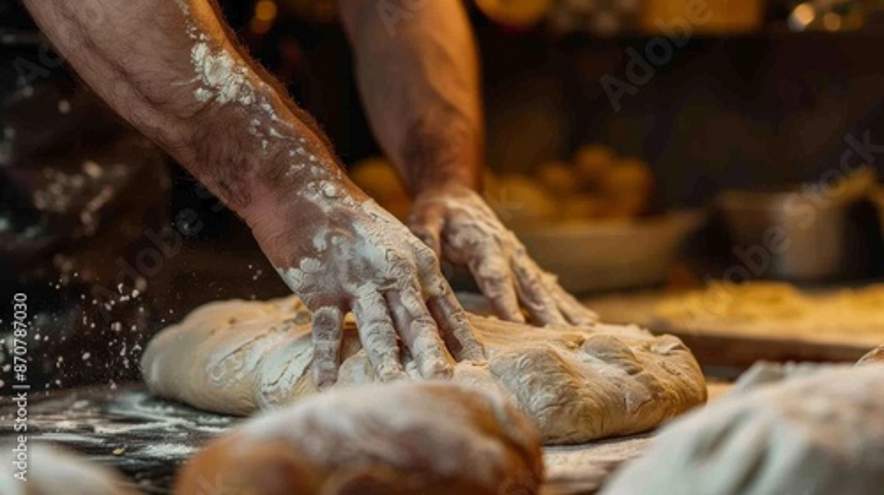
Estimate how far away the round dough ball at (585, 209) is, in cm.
473.4
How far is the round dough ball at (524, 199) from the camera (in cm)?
459.0
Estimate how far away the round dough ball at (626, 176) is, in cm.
482.6
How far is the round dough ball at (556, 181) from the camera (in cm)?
483.6
